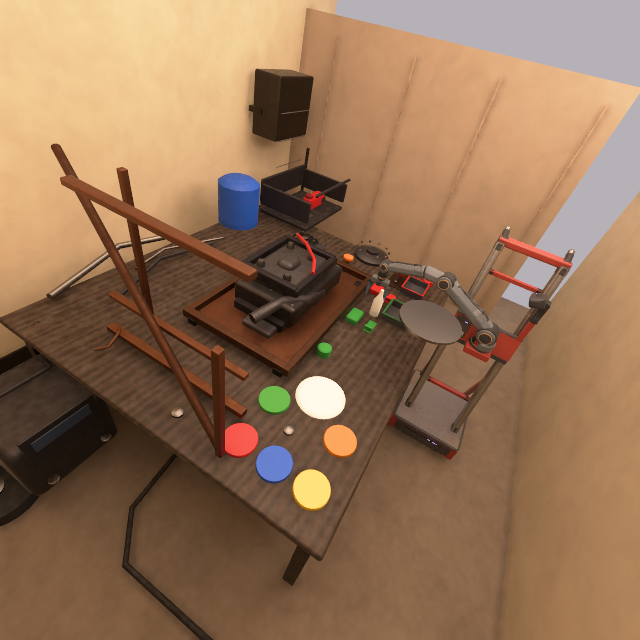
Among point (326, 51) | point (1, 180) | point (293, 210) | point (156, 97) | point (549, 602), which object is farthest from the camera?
point (326, 51)

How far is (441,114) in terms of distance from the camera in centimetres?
330.1

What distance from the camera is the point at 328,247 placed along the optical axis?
3.128 metres

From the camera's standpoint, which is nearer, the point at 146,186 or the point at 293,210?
the point at 146,186

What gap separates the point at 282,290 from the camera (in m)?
2.049

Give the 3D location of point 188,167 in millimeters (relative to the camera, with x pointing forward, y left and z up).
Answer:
(3030, 1178, 1366)

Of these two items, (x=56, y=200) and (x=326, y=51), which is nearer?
(x=56, y=200)

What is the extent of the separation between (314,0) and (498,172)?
8.399ft

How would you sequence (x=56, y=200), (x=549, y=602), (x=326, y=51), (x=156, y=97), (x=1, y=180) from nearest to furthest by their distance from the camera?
(x=549, y=602)
(x=1, y=180)
(x=56, y=200)
(x=156, y=97)
(x=326, y=51)

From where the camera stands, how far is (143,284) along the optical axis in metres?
1.856

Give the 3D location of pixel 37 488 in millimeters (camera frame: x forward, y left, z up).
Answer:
(1792, 1496, -892)

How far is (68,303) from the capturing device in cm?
203.7

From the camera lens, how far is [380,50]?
327.9cm

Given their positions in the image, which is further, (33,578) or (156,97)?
(156,97)

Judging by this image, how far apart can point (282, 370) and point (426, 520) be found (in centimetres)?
145.8

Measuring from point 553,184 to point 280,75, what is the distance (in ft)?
8.869

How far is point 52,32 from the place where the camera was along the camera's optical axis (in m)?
1.834

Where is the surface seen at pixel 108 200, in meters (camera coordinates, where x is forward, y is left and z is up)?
(1.277, 0.798, 0.451)

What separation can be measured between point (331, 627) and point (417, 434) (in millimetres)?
1298

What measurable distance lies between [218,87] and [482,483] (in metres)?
3.869

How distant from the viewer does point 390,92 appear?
3.417 metres

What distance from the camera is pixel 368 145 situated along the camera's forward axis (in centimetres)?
378.2

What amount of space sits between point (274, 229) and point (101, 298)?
5.243ft
